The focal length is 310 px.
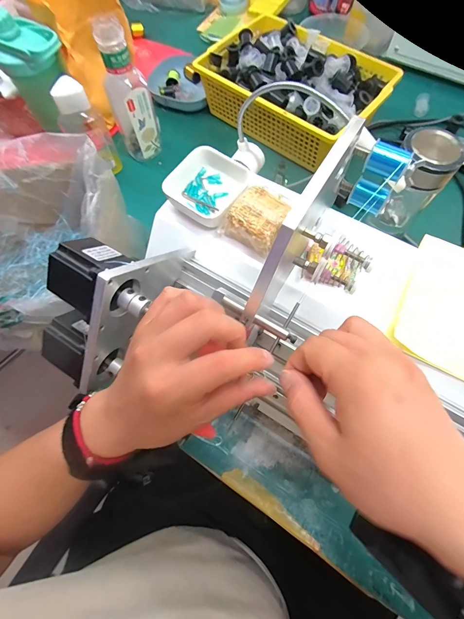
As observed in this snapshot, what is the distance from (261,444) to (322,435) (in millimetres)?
236

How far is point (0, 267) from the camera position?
1.429 feet

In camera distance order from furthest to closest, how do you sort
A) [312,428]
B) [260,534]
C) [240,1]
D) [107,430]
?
[240,1] → [260,534] → [107,430] → [312,428]

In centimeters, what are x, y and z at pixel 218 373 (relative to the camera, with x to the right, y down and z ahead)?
(-0.9, 4.2, 20.3)

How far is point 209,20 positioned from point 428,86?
1.902 feet

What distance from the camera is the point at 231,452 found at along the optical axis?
391mm

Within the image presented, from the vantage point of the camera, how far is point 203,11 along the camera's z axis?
0.813 m

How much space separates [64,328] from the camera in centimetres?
30.1

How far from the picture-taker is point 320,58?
53.7cm

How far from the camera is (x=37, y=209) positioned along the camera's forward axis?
429mm

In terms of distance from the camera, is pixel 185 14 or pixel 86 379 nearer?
pixel 86 379

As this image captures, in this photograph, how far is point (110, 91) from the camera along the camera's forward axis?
480 mm

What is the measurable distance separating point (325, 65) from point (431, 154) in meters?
0.306

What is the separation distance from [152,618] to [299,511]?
181 millimetres

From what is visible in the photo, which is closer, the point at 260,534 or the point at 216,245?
the point at 216,245

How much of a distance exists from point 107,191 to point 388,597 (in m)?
0.547

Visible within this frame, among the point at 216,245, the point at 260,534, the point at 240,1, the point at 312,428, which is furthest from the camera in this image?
the point at 240,1

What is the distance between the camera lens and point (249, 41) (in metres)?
0.561

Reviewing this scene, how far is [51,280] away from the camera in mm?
271

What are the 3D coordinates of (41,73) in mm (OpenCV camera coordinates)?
(-299, -369, 491)

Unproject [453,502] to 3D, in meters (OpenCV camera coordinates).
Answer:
(0.110, 0.097, 0.156)

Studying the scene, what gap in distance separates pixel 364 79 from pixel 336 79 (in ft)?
0.191

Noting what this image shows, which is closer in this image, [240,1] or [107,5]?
[107,5]
